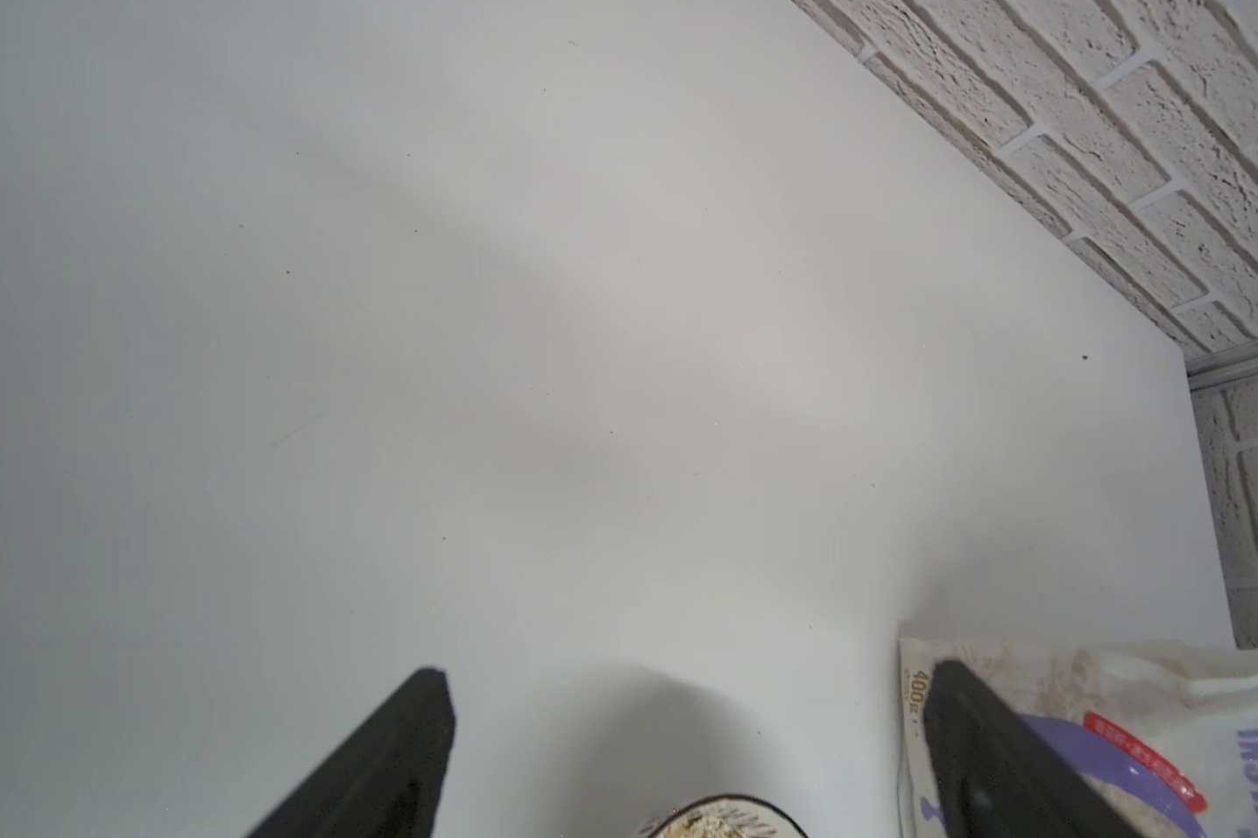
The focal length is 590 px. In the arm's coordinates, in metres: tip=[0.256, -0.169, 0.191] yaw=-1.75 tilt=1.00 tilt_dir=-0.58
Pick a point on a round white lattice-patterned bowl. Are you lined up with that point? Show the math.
Round white lattice-patterned bowl: at (769, 827)
Spot straight below the gripper: (462, 645)
Offset right in the picture ≈ 0.112 m
Offset up in the picture ≈ -0.060 m
Picture right, in the arm's axes = (cos(yaw), sin(yaw)) = (cos(-1.75), sin(-1.75)) = (-0.178, -0.984)
Picture up, in the arm's axes = (-sin(yaw), cos(yaw)) = (0.984, -0.178)
Move = offset right · picture right + offset up · picture up = 0.112 · (-0.178, -0.984) + (-0.060) · (0.984, -0.178) = (-0.079, -0.100) m
New position = tip + move = (0.256, -0.169) + (-0.079, -0.100) = (0.177, -0.269) m
Distance to move = √((-0.079)² + (-0.100)²) = 0.127 m
Lined up (within 0.02 m)? 0.127 ≥ 0.02, so no
